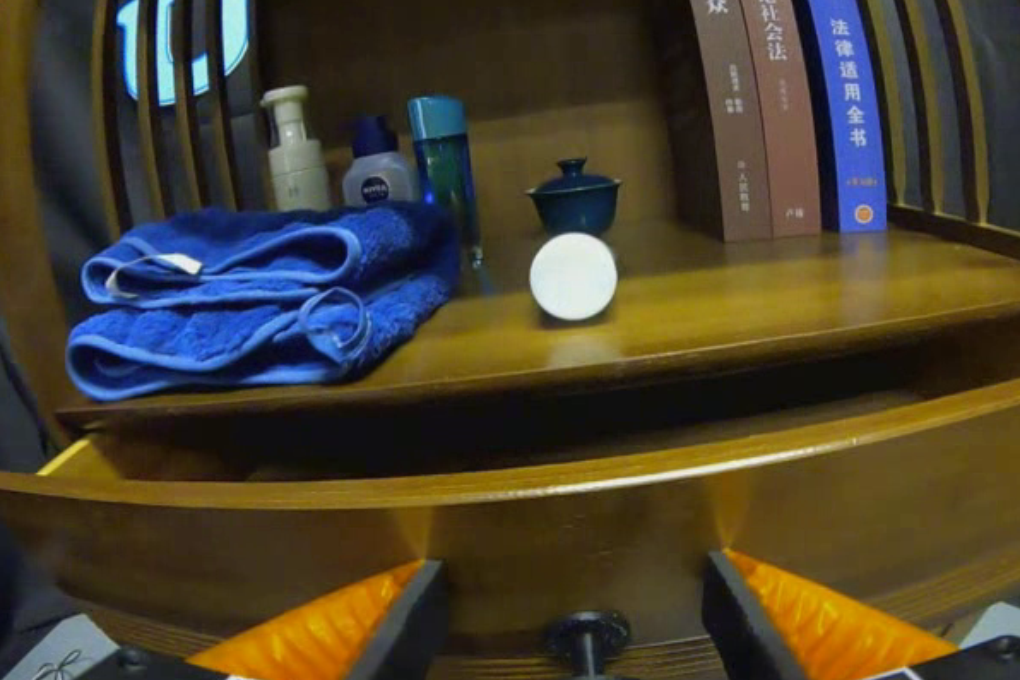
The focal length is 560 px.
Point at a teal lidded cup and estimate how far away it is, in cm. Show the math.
Location: (574, 199)
Edge pixels: (527, 196), (618, 196)
Span in the image = 618 − 527 = 91 px
Physical span ≈ 6.8 cm
Depth = focal length × physical span ÷ span in the image = 560 × 6.8 ÷ 91 = 41.8 cm
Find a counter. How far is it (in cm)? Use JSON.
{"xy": [832, 297], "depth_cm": 22.6}
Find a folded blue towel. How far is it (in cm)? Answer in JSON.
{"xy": [259, 283], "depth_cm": 20.7}
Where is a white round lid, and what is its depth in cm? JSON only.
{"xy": [574, 276], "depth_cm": 22.4}
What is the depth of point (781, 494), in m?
0.13
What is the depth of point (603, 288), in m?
0.23
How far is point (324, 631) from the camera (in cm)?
9.5
